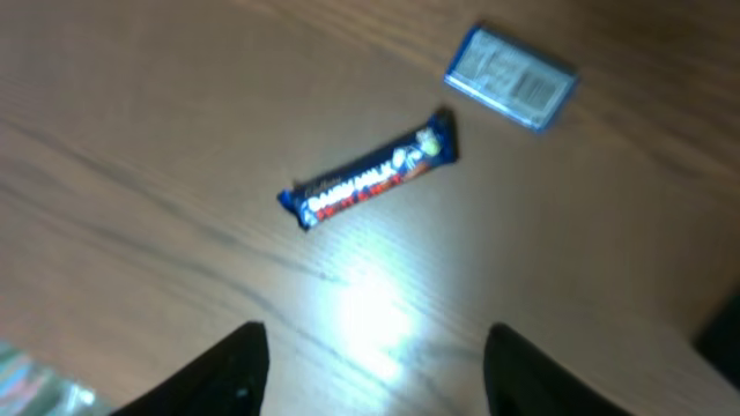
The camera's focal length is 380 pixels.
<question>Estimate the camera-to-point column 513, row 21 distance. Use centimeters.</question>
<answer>25</answer>
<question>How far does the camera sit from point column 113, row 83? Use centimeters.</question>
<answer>34</answer>
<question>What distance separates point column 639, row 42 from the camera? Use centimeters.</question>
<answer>24</answer>
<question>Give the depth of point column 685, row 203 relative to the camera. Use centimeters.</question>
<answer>25</answer>
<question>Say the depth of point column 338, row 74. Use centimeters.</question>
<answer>29</answer>
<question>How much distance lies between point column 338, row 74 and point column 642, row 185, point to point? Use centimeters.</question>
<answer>23</answer>
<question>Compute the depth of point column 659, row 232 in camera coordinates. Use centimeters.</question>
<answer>26</answer>
